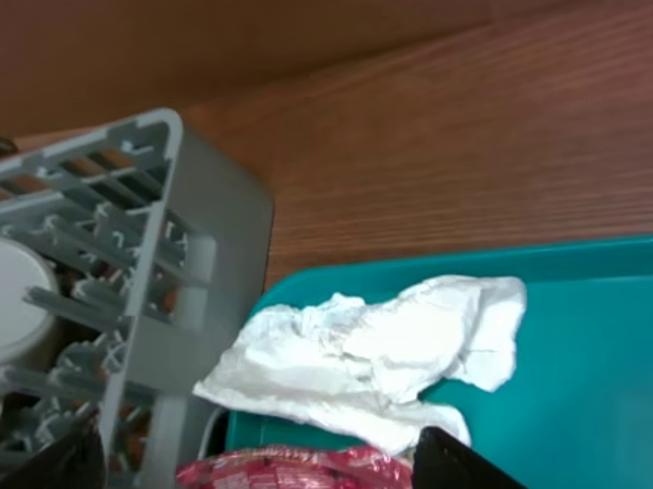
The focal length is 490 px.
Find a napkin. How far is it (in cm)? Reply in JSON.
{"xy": [384, 357], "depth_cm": 24.8}
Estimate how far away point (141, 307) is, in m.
0.251
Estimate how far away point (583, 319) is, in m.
0.235
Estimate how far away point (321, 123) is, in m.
0.377
